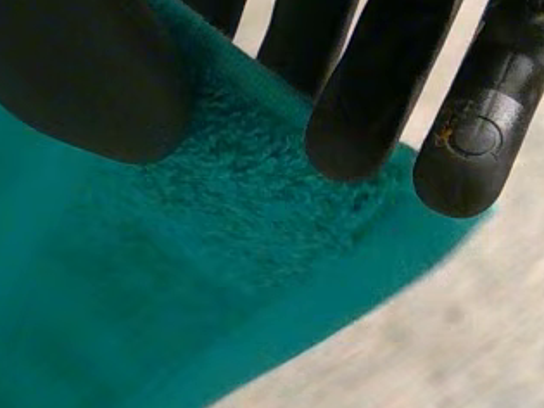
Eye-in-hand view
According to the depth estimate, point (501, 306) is 619 mm from the camera.
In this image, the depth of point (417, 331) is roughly 600 mm.
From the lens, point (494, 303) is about 618 mm away.
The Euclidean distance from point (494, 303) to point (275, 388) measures 213 mm.
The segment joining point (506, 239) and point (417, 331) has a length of 123 mm.
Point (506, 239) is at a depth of 631 mm.
